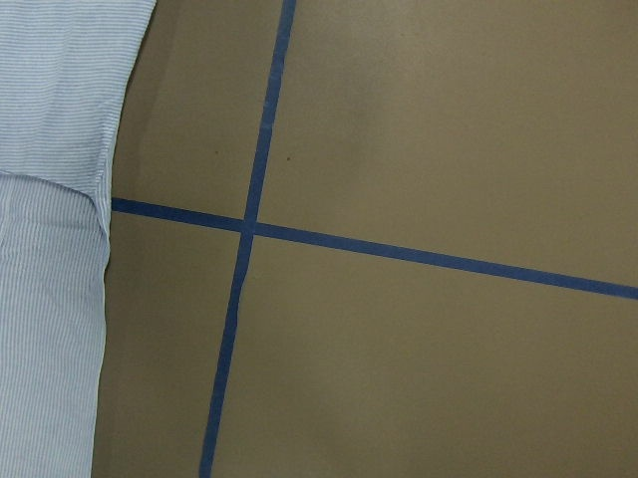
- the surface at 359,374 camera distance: 36.3 cm.
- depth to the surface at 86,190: 33.4 cm.
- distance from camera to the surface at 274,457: 36.0 cm.
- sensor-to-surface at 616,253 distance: 37.7 cm.
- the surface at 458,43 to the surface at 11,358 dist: 41.4 cm.
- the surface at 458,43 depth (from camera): 36.1 cm.
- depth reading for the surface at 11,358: 33.9 cm.
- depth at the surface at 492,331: 37.0 cm.
